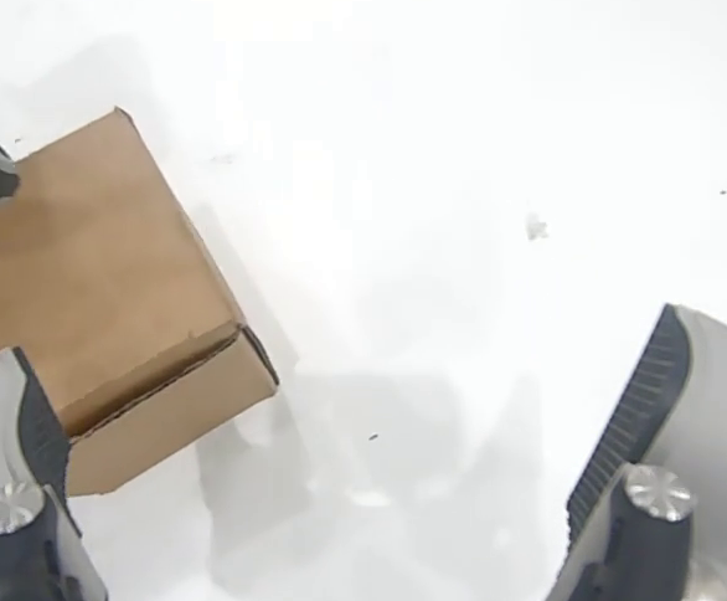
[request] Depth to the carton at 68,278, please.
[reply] 146 mm.
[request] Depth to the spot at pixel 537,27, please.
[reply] 275 mm.
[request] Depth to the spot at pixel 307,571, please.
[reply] 206 mm.
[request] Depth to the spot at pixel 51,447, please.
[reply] 97 mm.
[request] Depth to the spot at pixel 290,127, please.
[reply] 258 mm.
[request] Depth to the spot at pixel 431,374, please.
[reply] 228 mm.
